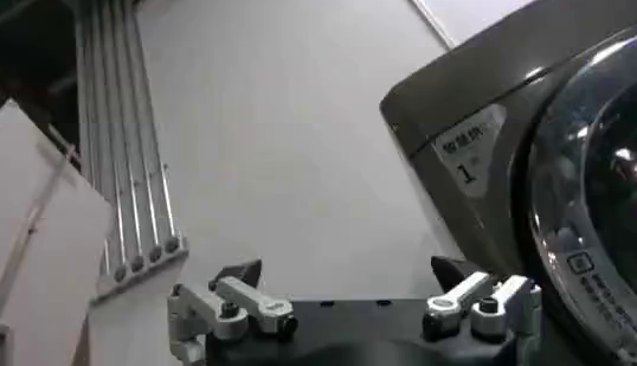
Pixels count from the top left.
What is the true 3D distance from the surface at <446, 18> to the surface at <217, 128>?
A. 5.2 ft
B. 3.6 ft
B
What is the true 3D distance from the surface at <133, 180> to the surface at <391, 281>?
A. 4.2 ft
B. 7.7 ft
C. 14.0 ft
A
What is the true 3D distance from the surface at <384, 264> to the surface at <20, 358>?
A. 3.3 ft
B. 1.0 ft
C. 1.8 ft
A
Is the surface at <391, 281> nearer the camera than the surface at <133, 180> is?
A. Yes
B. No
A
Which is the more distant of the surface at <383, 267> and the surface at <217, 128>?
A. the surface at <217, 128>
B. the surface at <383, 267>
A
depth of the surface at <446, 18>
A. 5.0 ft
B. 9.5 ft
A
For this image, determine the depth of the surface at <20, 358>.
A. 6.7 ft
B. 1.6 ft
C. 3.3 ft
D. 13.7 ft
C
